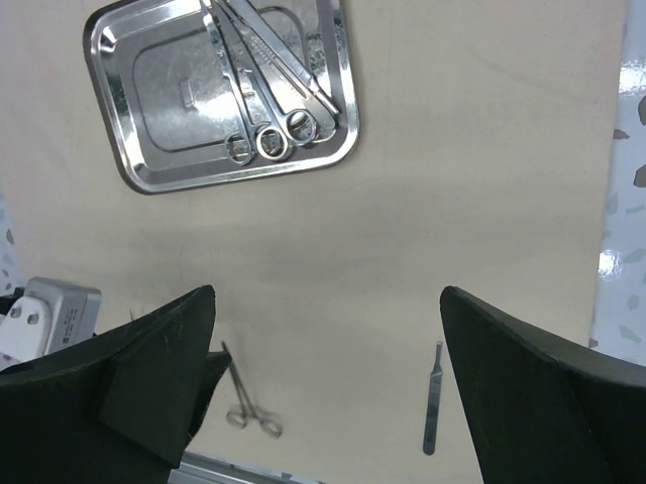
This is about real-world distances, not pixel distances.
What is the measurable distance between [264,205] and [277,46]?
0.428 feet

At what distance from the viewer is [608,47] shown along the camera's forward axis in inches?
9.72

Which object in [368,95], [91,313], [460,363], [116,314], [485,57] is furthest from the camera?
[116,314]

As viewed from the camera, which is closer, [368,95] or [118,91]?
[368,95]

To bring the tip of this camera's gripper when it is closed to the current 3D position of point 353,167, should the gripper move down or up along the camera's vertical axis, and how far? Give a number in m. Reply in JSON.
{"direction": "up", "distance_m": 0.083}

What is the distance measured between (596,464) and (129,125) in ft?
1.388

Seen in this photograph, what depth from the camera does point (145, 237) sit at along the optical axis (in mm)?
416

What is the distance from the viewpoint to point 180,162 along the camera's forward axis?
0.373 meters

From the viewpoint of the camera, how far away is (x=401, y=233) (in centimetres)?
32.6

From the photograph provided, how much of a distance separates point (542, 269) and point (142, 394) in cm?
29.2

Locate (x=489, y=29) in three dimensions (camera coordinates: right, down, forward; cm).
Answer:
(10.6, -14.7, 26.4)

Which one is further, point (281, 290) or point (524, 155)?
point (281, 290)

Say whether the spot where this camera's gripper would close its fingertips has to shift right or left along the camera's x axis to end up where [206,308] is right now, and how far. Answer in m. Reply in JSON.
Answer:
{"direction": "left", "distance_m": 0.042}

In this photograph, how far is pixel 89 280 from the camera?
465mm

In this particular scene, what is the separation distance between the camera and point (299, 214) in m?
0.351

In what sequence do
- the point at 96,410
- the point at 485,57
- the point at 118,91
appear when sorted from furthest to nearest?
the point at 118,91
the point at 485,57
the point at 96,410

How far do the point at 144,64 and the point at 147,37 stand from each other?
22 millimetres

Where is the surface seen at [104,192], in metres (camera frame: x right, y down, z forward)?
(-0.240, -0.060, 0.417)

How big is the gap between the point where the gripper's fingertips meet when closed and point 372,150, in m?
0.193

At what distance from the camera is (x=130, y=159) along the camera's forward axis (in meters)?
0.389

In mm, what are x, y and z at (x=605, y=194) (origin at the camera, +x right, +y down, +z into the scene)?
(189, -38, 271)

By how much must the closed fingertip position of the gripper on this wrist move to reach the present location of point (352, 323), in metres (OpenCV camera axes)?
(0.021, 0.051, 0.217)

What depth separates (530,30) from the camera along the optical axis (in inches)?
10.12

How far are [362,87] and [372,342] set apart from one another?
21.9cm

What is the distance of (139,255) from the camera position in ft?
1.400

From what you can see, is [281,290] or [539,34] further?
[281,290]

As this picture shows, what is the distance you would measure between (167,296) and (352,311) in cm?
21.0
